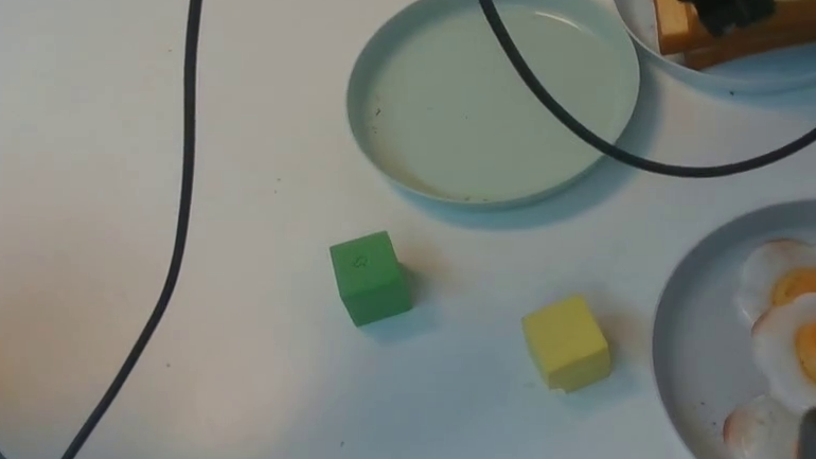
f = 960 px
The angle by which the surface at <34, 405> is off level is 0 deg.
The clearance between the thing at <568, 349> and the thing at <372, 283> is 7.2 centimeters.
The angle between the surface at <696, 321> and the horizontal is 3 deg.
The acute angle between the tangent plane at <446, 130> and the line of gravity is 89 deg.
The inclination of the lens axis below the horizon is 55 deg.
